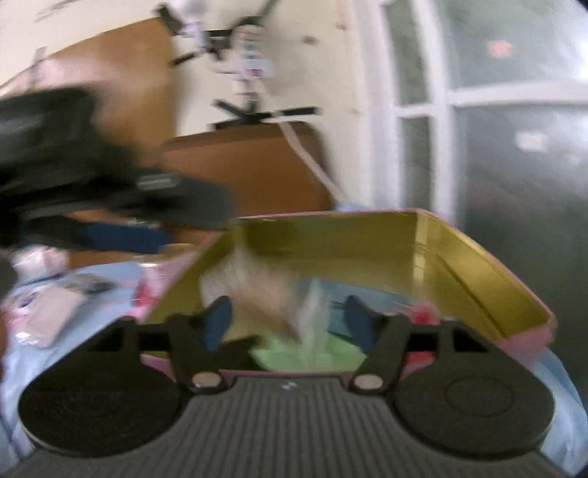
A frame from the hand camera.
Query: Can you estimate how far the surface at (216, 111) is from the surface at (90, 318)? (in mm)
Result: 447 mm or so.
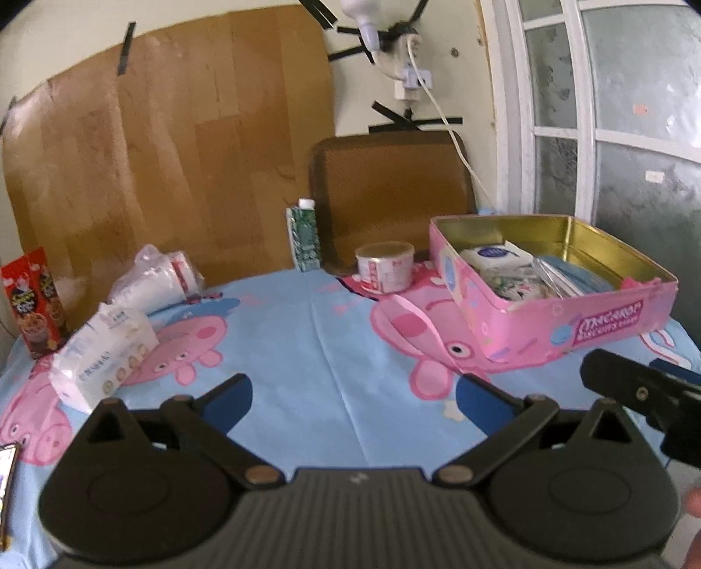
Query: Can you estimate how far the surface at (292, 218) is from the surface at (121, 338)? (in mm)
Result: 352 mm or so.
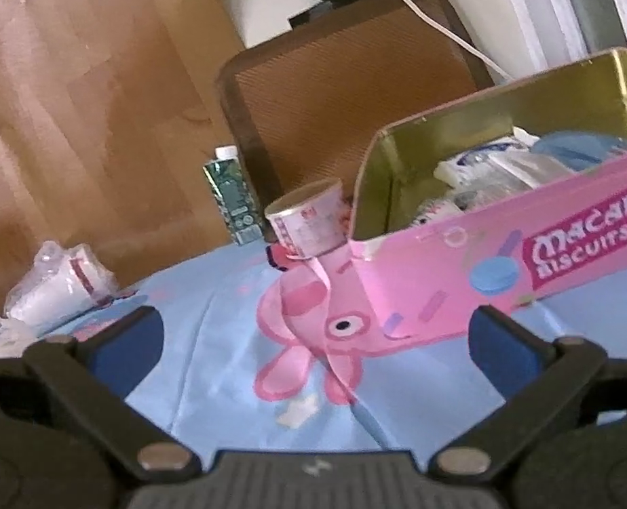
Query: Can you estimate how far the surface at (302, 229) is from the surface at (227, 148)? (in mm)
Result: 231 mm or so.
